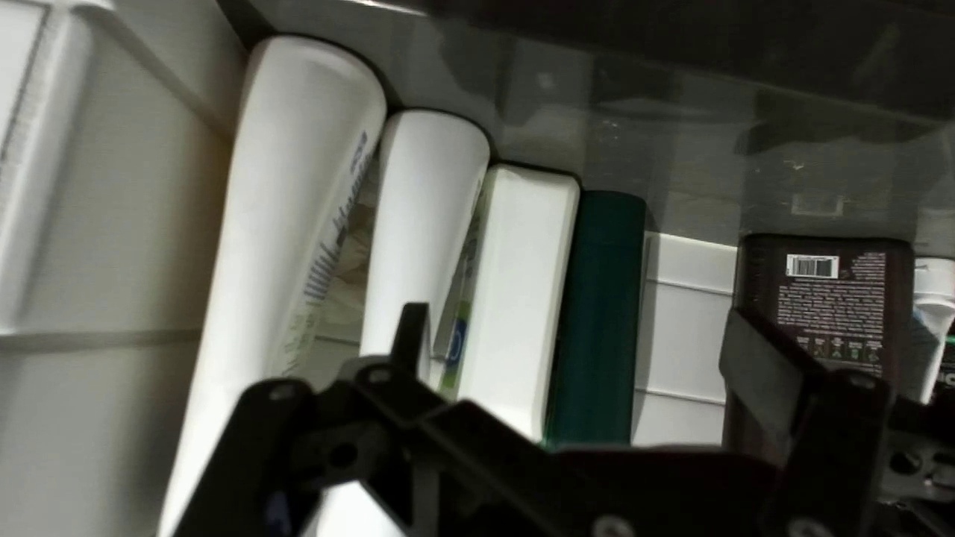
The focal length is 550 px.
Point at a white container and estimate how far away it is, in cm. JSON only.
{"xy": [532, 200], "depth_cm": 26.5}
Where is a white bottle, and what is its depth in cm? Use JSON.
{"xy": [313, 99], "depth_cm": 17.7}
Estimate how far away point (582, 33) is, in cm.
15.7
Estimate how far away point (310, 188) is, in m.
0.175
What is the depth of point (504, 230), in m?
0.264
